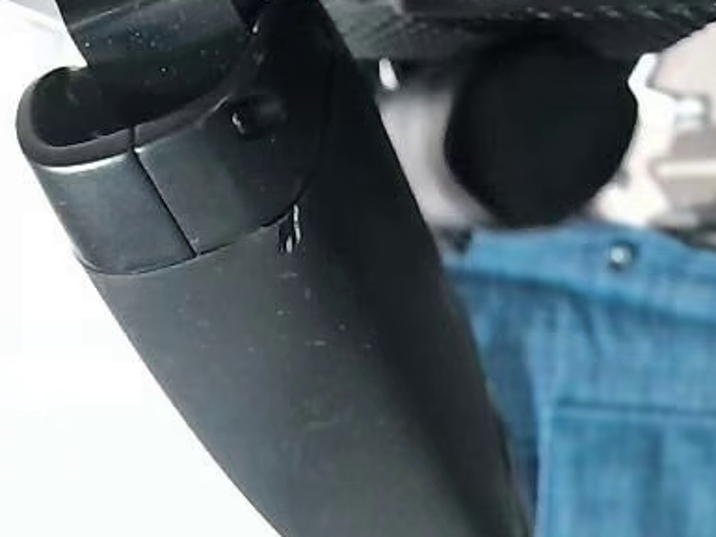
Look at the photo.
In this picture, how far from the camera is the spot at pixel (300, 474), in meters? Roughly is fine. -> approximately 0.08 meters
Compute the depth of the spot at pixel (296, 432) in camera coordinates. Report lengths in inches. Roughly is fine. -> approximately 3 inches
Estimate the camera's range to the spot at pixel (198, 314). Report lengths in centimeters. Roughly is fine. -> approximately 6 centimeters
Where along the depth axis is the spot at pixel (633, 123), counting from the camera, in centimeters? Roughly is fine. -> approximately 9 centimeters
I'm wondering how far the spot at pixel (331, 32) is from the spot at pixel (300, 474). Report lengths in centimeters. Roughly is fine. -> approximately 6 centimeters
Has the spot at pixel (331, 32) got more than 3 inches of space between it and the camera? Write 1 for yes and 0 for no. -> 0
